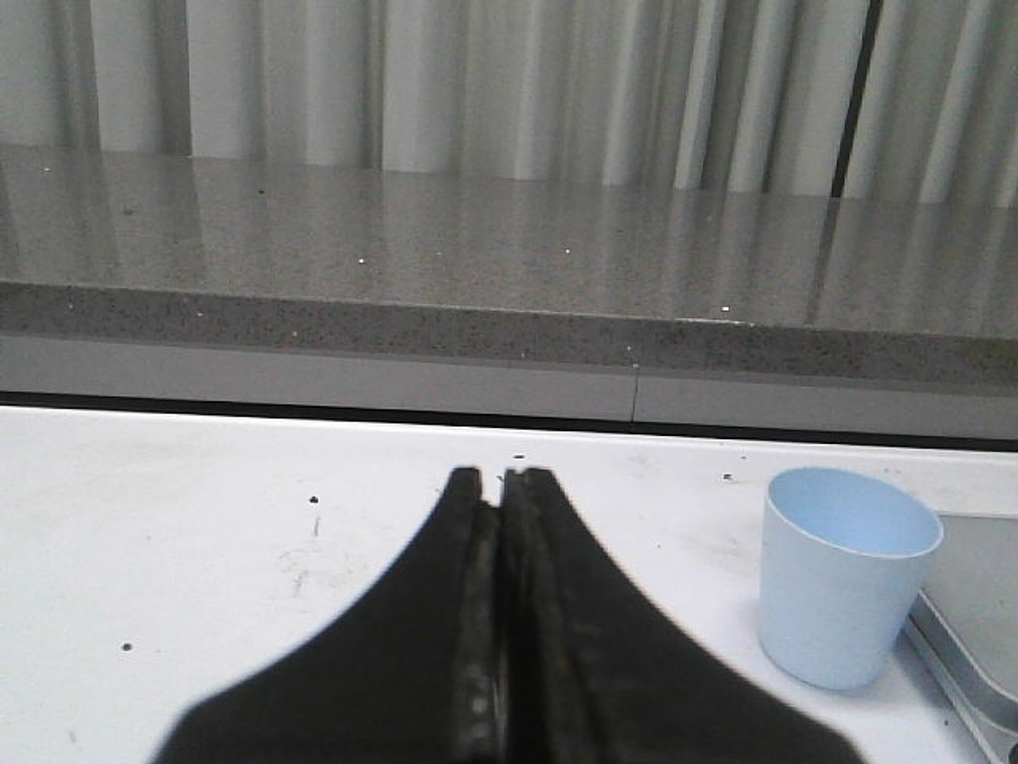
In the real world, how long is the cup?
(A) 4.7 centimeters (B) 10.3 centimeters

(B)

Need depth of the cup from the camera.
(A) 75.8 centimeters (B) 33.7 centimeters (C) 50.6 centimeters (D) 22.5 centimeters

(B)

